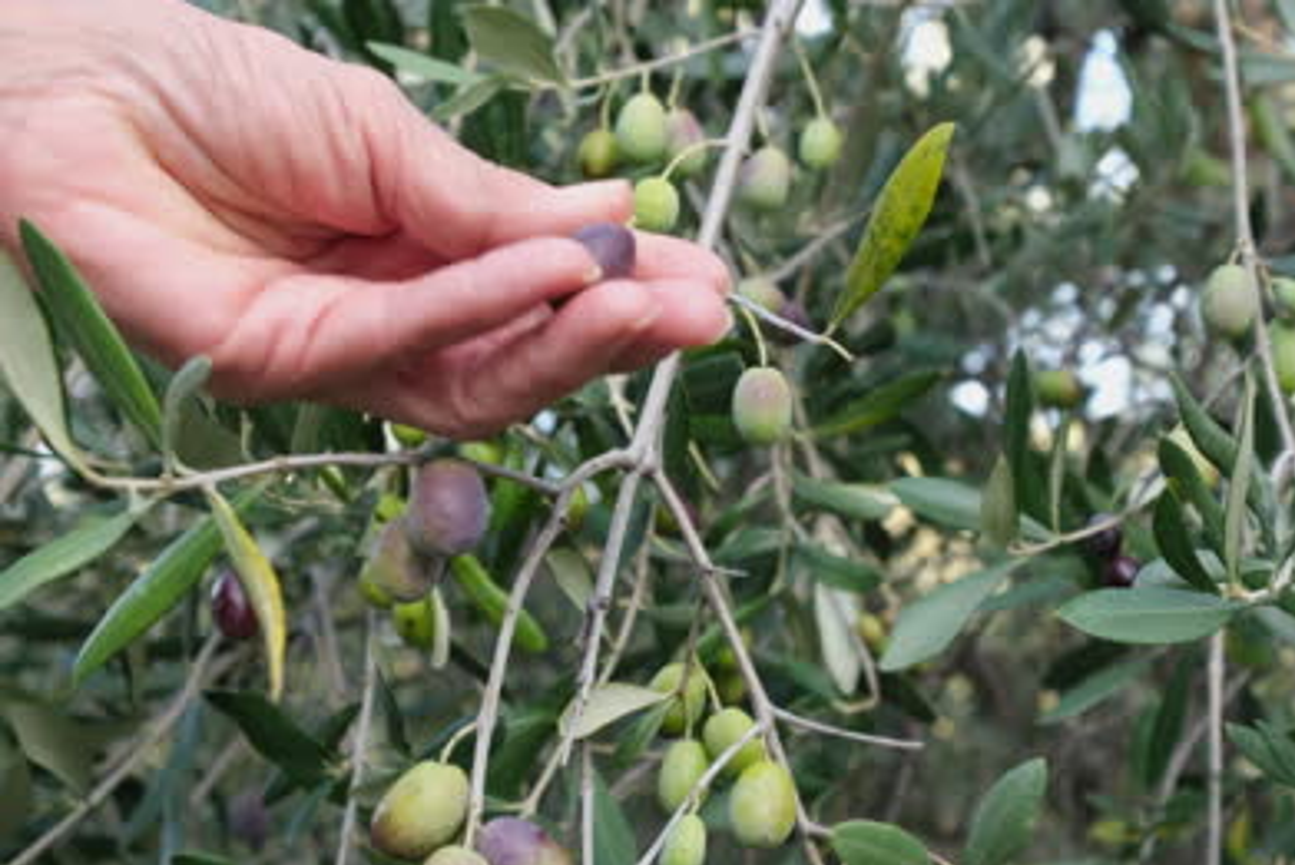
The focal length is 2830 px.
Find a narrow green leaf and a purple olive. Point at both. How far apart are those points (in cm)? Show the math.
Narrow green leaf: at (91, 333), depth ~ 52.3 cm
Purple olive: at (448, 508), depth ~ 55.4 cm
Offset in the image plane ~ 7.1 cm
Depth offset = 55.4 - 52.3 = 3.1 cm
Total distance = sqrt(offset in the image plane**2 + depth offset**2) = sqrt(7.1**2 + 3.1**2) = 7.7 cm
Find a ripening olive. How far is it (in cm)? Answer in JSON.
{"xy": [422, 810], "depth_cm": 52.9}
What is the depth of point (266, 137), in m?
0.590
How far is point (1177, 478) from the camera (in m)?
0.547
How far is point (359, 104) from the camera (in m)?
0.587
